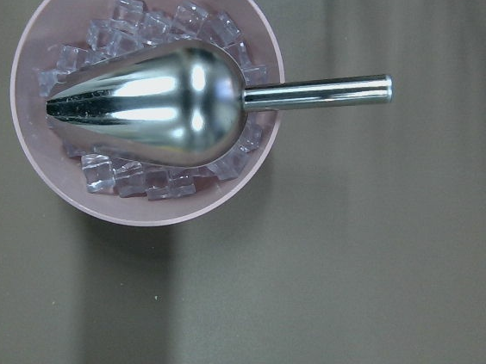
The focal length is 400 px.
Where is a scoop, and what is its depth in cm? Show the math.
Location: (169, 105)
Endpoints: (205, 42), (232, 146)
Apparent size = √((232 - 205)² + (146 - 42)²) = 107 px
Real size ≈ 7.5 cm
Depth = focal length × real size / apparent size = 400 × 7.5 / 107 = 28.0 cm
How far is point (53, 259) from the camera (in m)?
0.38
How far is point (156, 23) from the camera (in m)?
0.33
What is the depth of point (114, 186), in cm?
32.3
